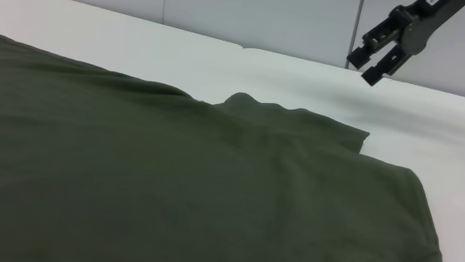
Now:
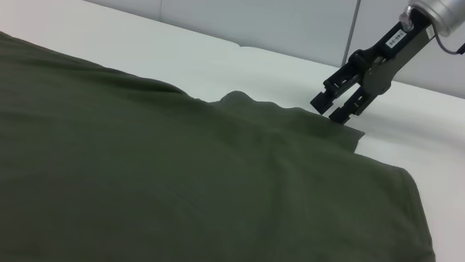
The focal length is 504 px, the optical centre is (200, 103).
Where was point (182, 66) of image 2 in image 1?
[185, 69]
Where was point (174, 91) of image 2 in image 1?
[179, 94]
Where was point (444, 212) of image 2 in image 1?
[450, 212]
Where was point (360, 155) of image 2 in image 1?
[365, 156]
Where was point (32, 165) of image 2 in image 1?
[39, 169]
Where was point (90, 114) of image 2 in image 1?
[95, 117]
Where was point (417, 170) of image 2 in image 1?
[422, 169]
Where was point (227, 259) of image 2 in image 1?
out of view
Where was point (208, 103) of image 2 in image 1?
[213, 105]
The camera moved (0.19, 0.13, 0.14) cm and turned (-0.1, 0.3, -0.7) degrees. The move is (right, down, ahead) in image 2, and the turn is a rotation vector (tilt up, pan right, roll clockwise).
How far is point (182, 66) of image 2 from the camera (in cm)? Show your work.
In image 1: (185, 69)
Lens distortion: small
With the camera's turn undone = (185, 69) rotated by (0.1, -0.3, 0.7) degrees = (183, 68)
Parallax in y = 68 - 66 = 2 px, too small to triangulate
Depth by eye: about 76.7 cm
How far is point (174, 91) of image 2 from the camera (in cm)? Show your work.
In image 1: (179, 94)
Lens distortion: small
With the camera's turn undone = (179, 94) rotated by (0.1, -0.3, 0.7) degrees = (176, 93)
Parallax in x = 176 - 174 = 2 px, too small to triangulate
Depth by eye: about 64.9 cm
